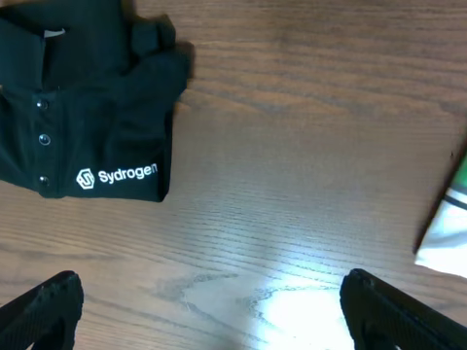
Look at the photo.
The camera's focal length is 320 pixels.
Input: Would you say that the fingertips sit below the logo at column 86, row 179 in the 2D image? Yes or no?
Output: yes
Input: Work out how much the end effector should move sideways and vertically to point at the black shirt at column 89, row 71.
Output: left by 12.3 cm, up by 2.7 cm
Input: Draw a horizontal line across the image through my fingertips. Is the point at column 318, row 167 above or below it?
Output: above
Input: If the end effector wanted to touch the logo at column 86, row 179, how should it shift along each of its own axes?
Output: left by 13.3 cm, down by 7.8 cm, forward by 22.5 cm
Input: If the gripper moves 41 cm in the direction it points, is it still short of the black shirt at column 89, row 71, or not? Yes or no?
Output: no
